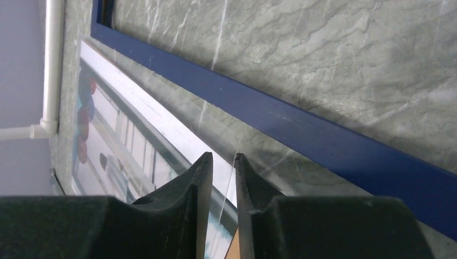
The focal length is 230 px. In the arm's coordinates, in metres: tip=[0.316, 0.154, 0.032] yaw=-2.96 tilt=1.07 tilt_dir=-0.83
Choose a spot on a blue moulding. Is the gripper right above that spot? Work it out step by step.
Blue moulding: pixel (392, 175)
Spot straight below the gripper: (244, 154)
Error right in the image ≈ 0.090 m
Error up in the image ≈ 0.003 m
Image right, in the arm's axes = (cos(yaw), sin(yaw)) = (cos(-2.96), sin(-2.96)) = (-0.984, -0.181)
Image up, in the arm's axes = (-sin(yaw), cos(yaw)) = (0.181, -0.984)
Move = error right × image right + error up × image up = 0.090 × (-0.984, -0.181) + 0.003 × (0.181, -0.984) = (-0.088, -0.019) m
New position = tip + move = (0.316, 0.154) + (-0.088, -0.019) = (0.228, 0.135) m
Distance to move = √((-0.088)² + (-0.019)²) = 0.090 m
Lined up (within 0.02 m)? 0.090 ≥ 0.02, so no
